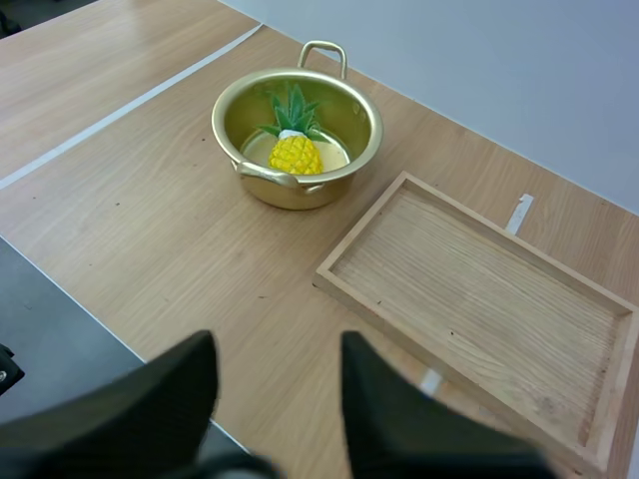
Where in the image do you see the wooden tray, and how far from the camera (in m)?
[478,289], 0.364 m

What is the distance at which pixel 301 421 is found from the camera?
0.296 meters

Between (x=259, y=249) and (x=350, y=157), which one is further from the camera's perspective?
(x=350, y=157)

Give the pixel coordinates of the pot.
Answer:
[291,191]

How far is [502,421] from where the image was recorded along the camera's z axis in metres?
0.310

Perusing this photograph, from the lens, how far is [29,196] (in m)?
0.381

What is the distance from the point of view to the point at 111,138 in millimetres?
433

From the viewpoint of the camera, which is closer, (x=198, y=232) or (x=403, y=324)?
(x=403, y=324)

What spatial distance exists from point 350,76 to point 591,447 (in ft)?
1.601

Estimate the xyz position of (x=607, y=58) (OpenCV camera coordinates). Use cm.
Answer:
(27.2, -17.7, 36.5)

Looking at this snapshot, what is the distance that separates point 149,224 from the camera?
1.238 feet

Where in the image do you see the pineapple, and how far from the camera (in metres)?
(297,154), 0.367 metres

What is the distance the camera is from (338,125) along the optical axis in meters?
0.443

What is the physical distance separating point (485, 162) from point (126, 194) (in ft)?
1.349

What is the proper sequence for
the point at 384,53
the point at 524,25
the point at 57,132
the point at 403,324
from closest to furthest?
the point at 403,324, the point at 524,25, the point at 57,132, the point at 384,53

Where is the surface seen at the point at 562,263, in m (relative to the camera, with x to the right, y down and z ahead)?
(0.233, 0.020, 0.372)

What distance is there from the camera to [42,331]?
36.6 cm

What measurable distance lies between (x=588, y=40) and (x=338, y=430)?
0.421m

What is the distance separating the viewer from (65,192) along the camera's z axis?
388 millimetres

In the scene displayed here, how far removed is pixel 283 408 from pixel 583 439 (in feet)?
0.777
